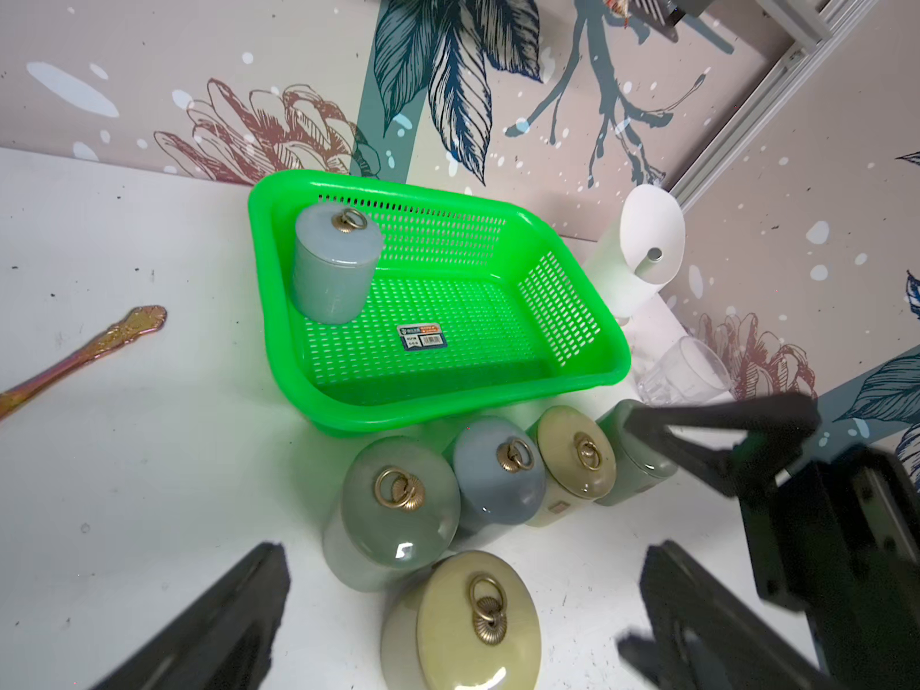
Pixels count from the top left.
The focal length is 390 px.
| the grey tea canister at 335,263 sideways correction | left 117 mm |
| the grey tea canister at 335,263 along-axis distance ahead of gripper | 272 mm |
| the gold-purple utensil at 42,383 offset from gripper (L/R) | left 303 mm |
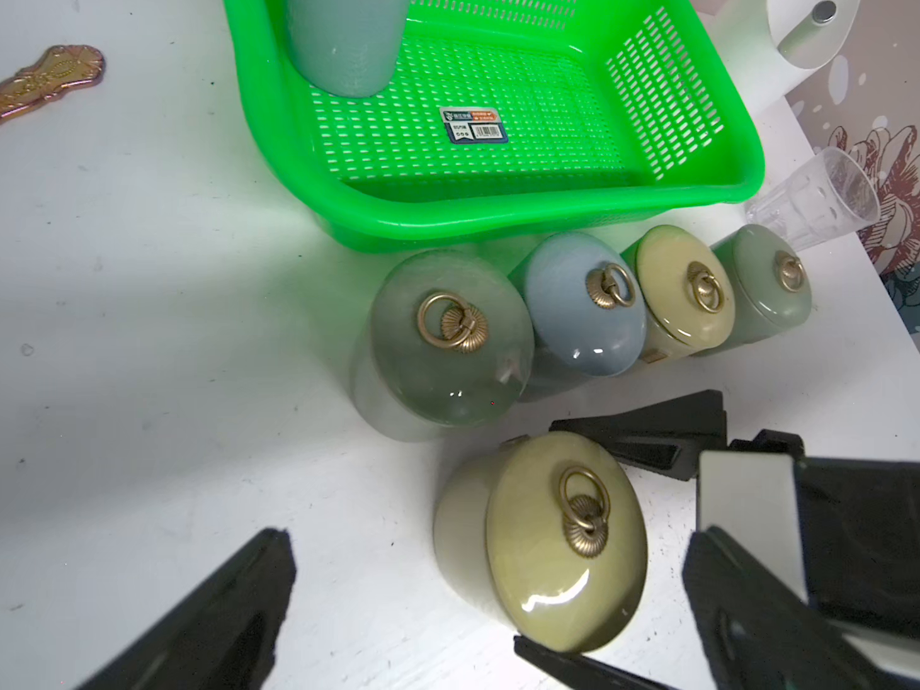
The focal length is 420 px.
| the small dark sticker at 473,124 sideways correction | left 15 mm |
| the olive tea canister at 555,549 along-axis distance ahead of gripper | 46 mm |
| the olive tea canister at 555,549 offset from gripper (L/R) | right 25 mm |
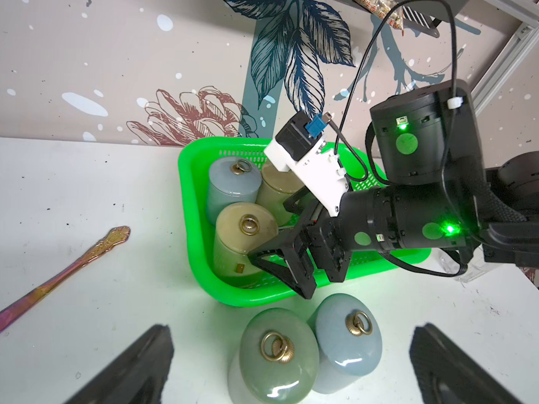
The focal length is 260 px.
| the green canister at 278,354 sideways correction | left 13 mm |
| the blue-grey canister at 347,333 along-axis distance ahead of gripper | 116 mm |
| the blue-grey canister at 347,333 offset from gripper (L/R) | right 58 mm |
